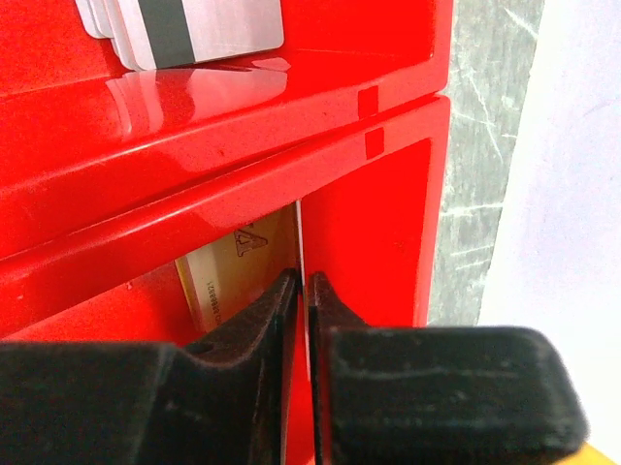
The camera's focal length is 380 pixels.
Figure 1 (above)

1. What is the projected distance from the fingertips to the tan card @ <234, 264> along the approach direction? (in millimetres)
6
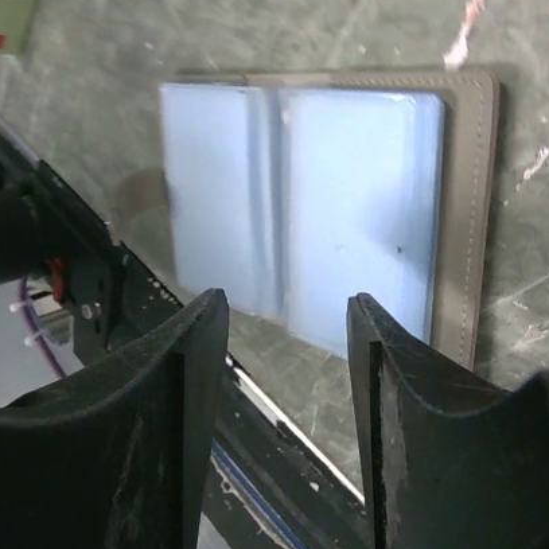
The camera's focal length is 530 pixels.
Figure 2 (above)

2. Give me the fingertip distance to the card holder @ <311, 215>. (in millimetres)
48
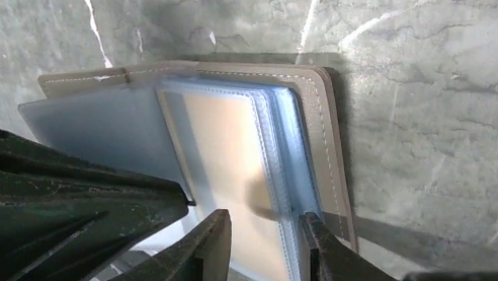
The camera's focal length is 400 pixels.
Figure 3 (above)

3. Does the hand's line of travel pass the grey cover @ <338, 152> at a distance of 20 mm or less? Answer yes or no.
No
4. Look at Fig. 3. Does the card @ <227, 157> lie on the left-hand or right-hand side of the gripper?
left
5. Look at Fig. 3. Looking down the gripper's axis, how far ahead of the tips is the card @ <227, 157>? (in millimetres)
20
